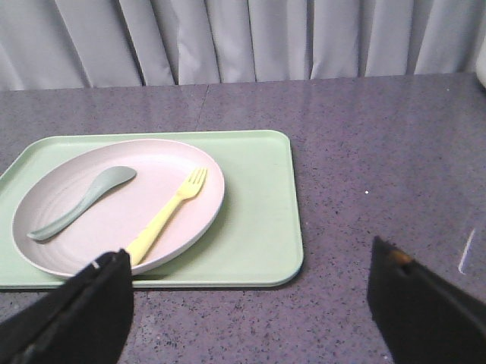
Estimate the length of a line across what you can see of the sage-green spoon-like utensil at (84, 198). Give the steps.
True span ~ 13.8 cm
Edge pixels: (31, 238), (127, 167)
Span in the image = sqrt((127 - 31)**2 + (238 - 167)**2) = 119 px
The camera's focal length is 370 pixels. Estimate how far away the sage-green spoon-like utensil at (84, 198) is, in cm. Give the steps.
Depth = focal length * true span / span in the image = 370 * 13.8 / 119 = 42.9 cm
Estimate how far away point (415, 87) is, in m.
0.646
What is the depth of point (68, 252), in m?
0.381
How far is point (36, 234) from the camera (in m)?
0.385
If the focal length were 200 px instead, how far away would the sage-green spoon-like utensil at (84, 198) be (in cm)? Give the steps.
Depth = focal length * true span / span in the image = 200 * 13.8 / 119 = 23.2 cm
